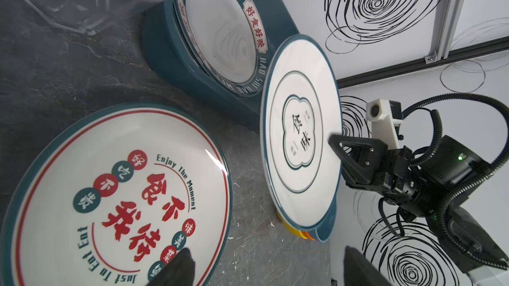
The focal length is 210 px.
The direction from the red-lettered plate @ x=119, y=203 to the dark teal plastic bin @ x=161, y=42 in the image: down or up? up
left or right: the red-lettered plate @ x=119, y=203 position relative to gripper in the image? left
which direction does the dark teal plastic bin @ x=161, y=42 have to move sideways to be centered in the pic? right
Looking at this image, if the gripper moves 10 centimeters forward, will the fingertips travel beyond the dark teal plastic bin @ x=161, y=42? nope
